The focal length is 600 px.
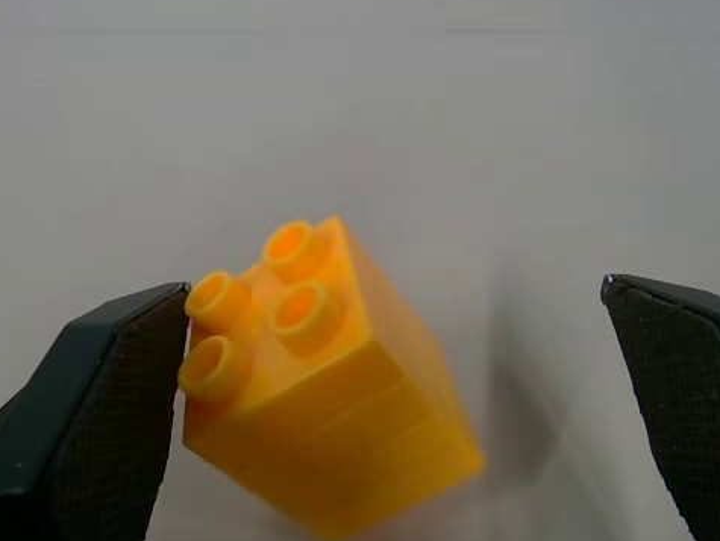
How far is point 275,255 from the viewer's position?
0.330 ft

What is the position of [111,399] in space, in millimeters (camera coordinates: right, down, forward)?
(-29, 15, 68)

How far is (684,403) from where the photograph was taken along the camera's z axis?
0.078 meters

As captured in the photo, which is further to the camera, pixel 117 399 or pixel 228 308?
pixel 228 308

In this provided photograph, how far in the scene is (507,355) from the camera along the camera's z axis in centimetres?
14.0

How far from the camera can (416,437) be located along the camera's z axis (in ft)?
0.311

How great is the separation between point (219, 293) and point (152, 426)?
0.082ft

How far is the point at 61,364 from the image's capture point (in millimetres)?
67

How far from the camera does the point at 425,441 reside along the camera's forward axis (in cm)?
9.6

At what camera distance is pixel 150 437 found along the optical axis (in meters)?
0.081

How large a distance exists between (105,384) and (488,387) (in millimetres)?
90

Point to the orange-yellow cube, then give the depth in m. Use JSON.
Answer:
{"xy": [326, 396], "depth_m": 0.085}

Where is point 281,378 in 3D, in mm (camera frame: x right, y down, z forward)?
(-11, 15, 82)

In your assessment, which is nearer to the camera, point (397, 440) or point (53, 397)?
point (53, 397)

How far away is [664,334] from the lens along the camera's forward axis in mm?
83

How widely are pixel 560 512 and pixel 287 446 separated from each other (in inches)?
2.32

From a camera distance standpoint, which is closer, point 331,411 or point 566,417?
point 331,411

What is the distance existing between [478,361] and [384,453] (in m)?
0.051
